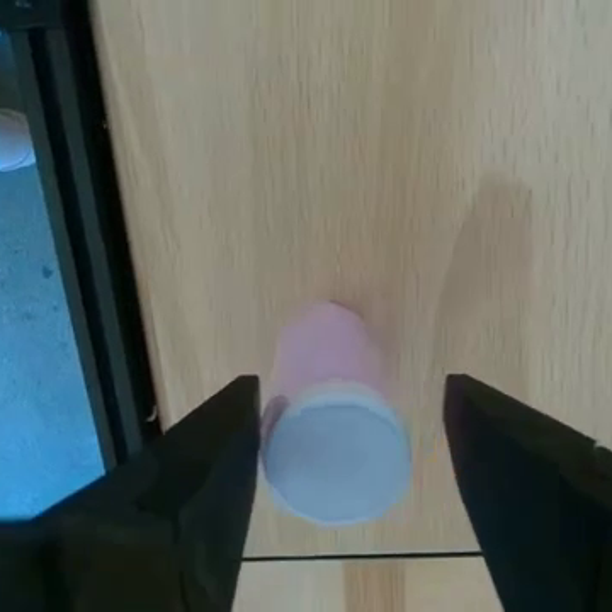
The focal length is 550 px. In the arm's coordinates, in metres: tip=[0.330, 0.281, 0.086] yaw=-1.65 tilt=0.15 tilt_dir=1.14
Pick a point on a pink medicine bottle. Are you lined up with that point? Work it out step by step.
Pink medicine bottle: at (332, 417)
Spot straight below the gripper: (364, 396)
Error right in the image ≈ -0.004 m
Error up in the image ≈ 0.004 m
Image right, in the arm's axes = (cos(yaw), sin(yaw)) = (cos(-1.65), sin(-1.65)) = (-0.079, -0.997)
Image up, in the arm's axes = (-sin(yaw), cos(yaw)) = (0.997, -0.079)
Move = error right * image right + error up * image up = -0.004 * (-0.079, -0.997) + 0.004 * (0.997, -0.079) = (0.004, 0.004) m
New position = tip + move = (0.330, 0.281) + (0.004, 0.004) = (0.334, 0.285) m
Distance to move = sqrt(0.004^2 + 0.004^2) = 0.006 m
Lined up (within 0.02 m)? 0.006 < 0.02, so yes
